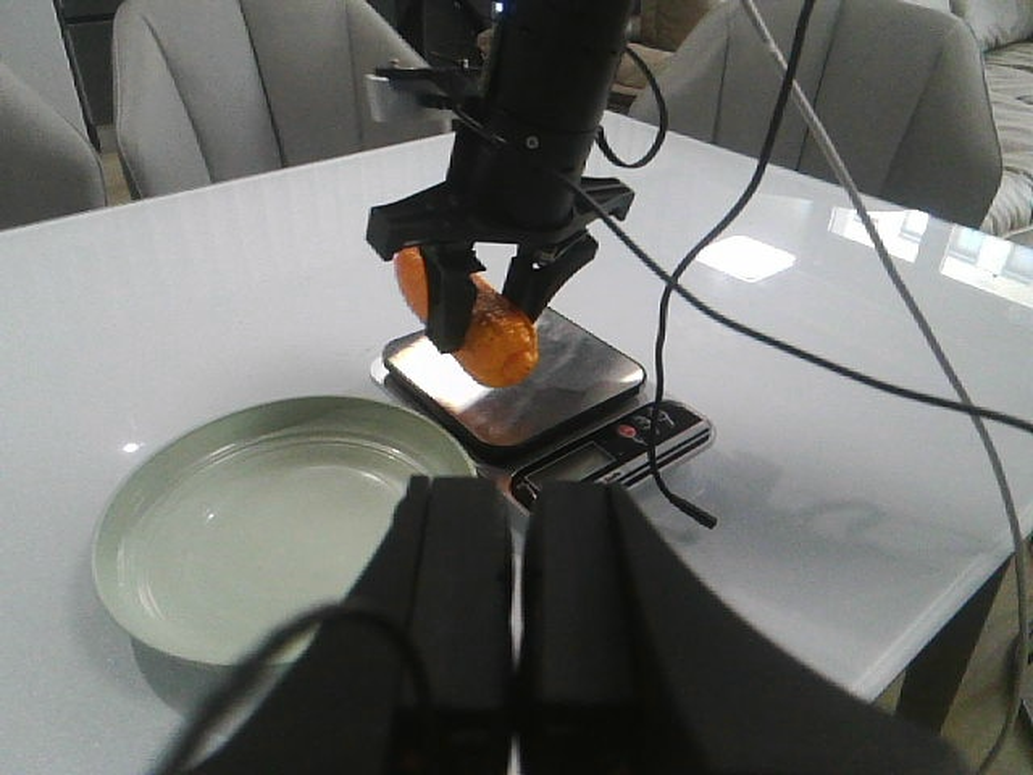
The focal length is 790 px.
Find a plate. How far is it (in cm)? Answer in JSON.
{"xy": [252, 523], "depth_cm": 43.7}
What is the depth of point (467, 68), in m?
0.417
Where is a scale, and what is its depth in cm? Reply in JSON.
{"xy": [572, 423], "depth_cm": 48.1}
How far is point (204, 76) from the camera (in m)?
1.095
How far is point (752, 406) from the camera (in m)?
0.554
